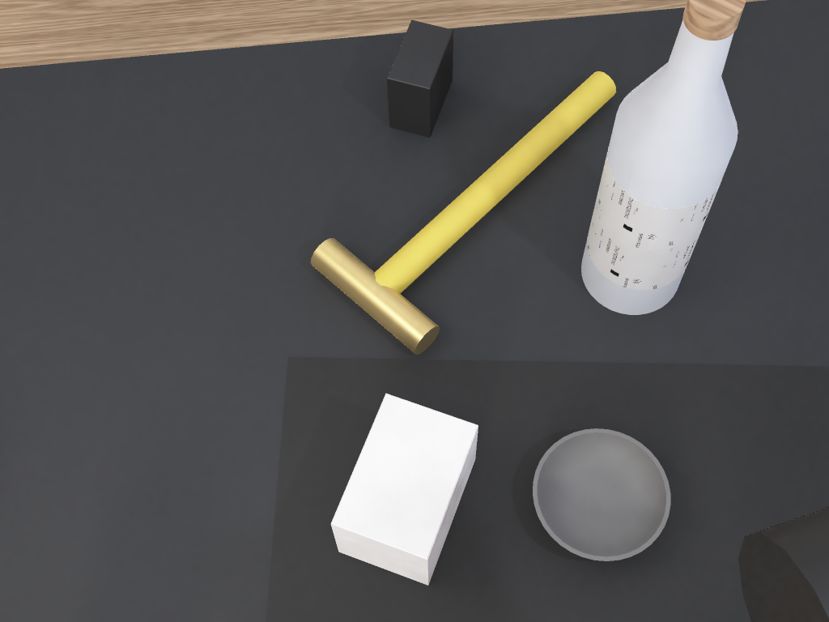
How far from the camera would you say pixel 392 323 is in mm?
831

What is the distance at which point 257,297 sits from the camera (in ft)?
2.847

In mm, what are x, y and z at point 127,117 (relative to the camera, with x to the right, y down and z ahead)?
(-240, -162, 947)

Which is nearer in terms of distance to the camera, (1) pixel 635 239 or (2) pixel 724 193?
(1) pixel 635 239

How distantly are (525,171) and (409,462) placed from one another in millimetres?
280

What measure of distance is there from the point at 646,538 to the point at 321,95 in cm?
45.2

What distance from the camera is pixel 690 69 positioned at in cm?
63.7

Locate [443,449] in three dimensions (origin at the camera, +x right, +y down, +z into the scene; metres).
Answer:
(0.019, 0.090, 0.736)

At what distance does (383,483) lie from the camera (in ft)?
2.384

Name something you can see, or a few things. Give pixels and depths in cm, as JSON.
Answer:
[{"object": "box", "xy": [420, 78], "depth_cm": 88.0}, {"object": "hammer", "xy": [453, 223], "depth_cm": 86.6}]

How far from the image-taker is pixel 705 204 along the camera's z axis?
73.4 cm

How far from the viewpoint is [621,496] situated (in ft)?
2.581

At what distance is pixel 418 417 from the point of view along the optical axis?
0.747 m

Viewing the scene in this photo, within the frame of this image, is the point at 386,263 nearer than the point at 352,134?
Yes

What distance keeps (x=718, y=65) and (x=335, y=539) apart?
38.2 cm

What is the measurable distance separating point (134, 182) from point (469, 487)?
1.215ft

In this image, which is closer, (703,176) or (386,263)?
(703,176)

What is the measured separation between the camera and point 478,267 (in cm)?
87.7
